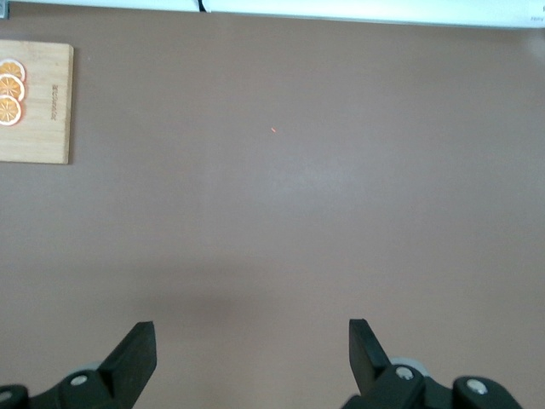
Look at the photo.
Operator: How much distance separates the camera from the rectangular cutting board, in metres? Roughly is fine. Leave out the unit.
Robot: 0.65
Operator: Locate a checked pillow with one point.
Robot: No checked pillow in view
